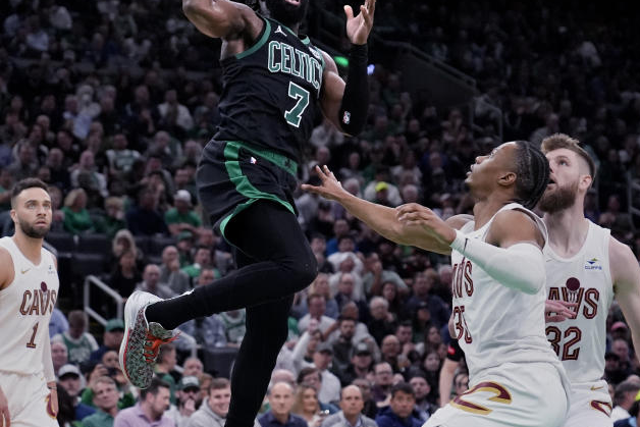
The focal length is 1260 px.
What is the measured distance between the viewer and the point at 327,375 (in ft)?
46.4

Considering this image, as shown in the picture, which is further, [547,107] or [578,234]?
[547,107]

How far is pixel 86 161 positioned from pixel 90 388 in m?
5.14

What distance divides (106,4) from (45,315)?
603 inches

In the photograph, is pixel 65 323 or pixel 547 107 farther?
pixel 547 107

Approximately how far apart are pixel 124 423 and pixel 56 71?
29.2ft

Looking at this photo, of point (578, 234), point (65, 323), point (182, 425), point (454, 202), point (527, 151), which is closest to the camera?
point (527, 151)

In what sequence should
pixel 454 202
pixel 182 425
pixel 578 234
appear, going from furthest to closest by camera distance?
pixel 454 202 → pixel 182 425 → pixel 578 234

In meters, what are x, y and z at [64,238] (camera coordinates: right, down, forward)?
(-3.22, 0.32, 15.89)

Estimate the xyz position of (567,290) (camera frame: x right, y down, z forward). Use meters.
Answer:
(1.36, 0.43, 7.00)

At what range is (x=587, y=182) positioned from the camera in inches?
285

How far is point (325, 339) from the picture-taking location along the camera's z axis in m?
15.1

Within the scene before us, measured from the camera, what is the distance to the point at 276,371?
13.1 meters

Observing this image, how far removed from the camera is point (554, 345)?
6958 mm

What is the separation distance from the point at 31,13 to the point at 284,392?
11.4m

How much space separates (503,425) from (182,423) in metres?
7.19

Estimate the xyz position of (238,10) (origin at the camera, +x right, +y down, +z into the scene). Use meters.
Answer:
(-0.41, -1.02, 6.34)

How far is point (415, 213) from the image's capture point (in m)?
5.40

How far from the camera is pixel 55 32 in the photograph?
21.6 metres

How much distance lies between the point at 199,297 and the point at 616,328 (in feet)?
37.7

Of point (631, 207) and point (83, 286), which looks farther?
point (631, 207)

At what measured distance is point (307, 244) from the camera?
638 centimetres

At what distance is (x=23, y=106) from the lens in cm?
1832
